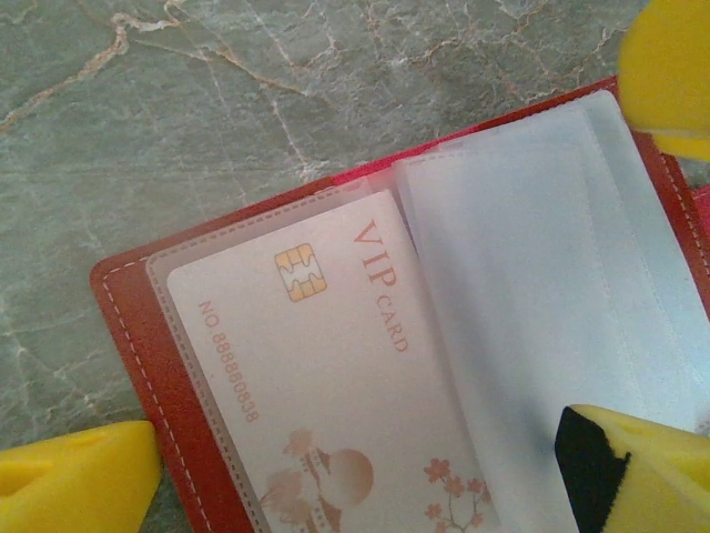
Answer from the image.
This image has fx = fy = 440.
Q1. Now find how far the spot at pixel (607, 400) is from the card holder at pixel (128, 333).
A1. 120 millimeters

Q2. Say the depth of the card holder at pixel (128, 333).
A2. 95 millimeters

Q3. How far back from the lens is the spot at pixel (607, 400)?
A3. 114 millimeters

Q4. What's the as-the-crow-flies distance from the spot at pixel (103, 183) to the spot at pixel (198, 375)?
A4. 48 millimeters

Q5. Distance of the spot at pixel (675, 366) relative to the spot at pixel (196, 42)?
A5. 153 millimeters

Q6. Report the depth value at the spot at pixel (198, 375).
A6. 96 millimeters

